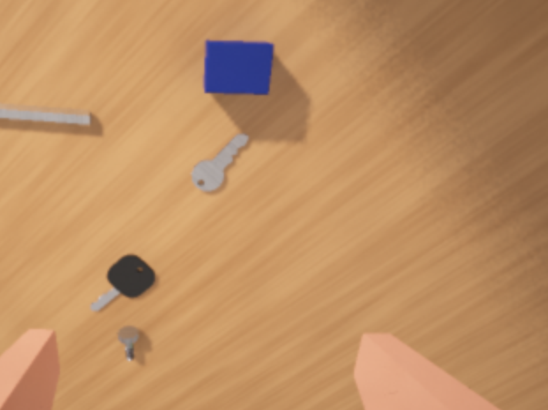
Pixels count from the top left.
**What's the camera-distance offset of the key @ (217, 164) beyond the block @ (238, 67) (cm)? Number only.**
4.2

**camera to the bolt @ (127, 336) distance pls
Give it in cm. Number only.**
28.0

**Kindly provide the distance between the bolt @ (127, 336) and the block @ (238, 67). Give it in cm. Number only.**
18.4

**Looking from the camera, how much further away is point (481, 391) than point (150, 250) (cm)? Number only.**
8.7

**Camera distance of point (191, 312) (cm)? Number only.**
29.5

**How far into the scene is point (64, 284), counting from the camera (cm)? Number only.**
27.1

